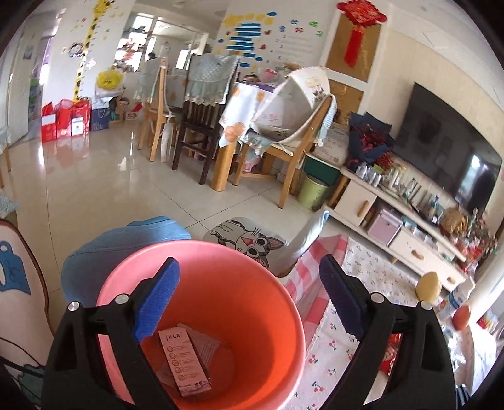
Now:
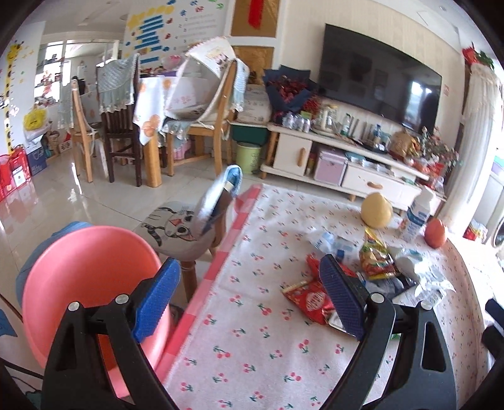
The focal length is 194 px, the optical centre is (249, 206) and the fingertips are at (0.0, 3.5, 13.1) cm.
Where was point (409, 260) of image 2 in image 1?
[446, 336]
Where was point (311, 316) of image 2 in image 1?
[381, 366]
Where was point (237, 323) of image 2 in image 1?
[331, 364]
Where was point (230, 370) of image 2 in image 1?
[321, 402]
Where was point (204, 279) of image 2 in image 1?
[308, 321]
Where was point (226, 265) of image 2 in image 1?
[326, 312]
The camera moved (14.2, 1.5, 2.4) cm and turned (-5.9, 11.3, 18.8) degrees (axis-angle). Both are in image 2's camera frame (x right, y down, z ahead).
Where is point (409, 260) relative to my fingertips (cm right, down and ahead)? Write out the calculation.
Match in image 1: (446, 336)
Lens distortion: too large to triangulate
Depth by eye: about 20.6 cm
Right of the camera: about 24.1 cm
Down from the camera: about 8.2 cm
From the fingertips = (right, down, depth) - fingertips = (24.1, 8.2, 20.6) - (0.0, 3.5, 13.1) = (24.1, 4.7, 7.5) cm
Between the fingers? no
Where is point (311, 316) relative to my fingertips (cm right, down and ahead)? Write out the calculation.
Match in image 1: (381, 366)
Lens distortion: too large to triangulate
Depth by eye: about 19.4 cm
Right of the camera: about 7.4 cm
Down from the camera: about 13.1 cm
From the fingertips = (right, down, depth) - fingertips = (7.4, 13.1, 19.4) - (0.0, 3.5, 13.1) = (7.4, 9.6, 6.3) cm
Between the fingers? no
